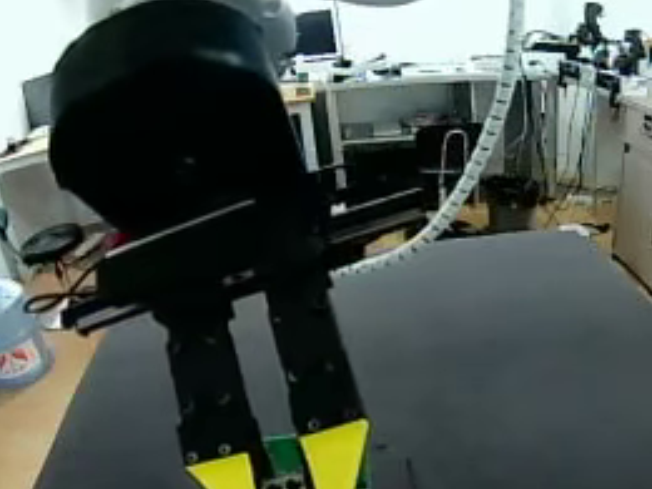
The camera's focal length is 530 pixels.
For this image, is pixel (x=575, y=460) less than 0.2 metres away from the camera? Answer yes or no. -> No
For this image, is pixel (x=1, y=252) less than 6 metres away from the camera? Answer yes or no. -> Yes
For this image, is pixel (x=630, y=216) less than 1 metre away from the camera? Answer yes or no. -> No
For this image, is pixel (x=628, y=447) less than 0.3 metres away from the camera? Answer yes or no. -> No
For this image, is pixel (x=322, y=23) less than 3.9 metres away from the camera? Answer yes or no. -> Yes
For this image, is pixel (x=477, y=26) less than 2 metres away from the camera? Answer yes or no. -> No
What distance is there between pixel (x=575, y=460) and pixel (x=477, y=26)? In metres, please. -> 2.89 metres
